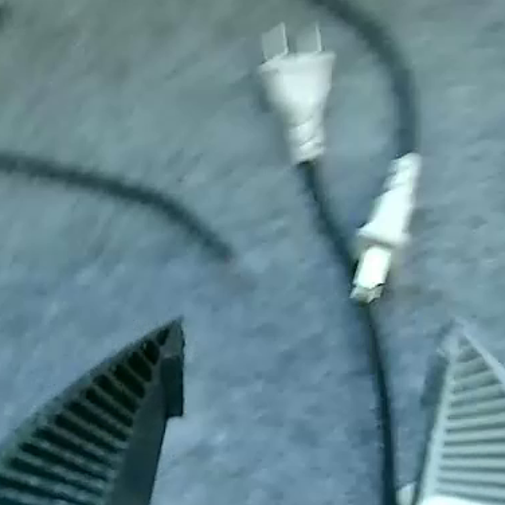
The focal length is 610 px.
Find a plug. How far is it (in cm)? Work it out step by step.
Pixel: (294, 77)
Endpoints: (264, 91), (327, 96)
Apparent size = √((327 − 264)² + (96 − 91)²) = 63 px
True size ≈ 2.4 cm
Distance from the camera = focal length × true size / apparent size = 610 × 2.4 / 63 = 23.2 cm
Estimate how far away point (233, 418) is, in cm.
20.0
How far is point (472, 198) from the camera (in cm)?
21.0
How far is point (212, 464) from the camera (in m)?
0.197
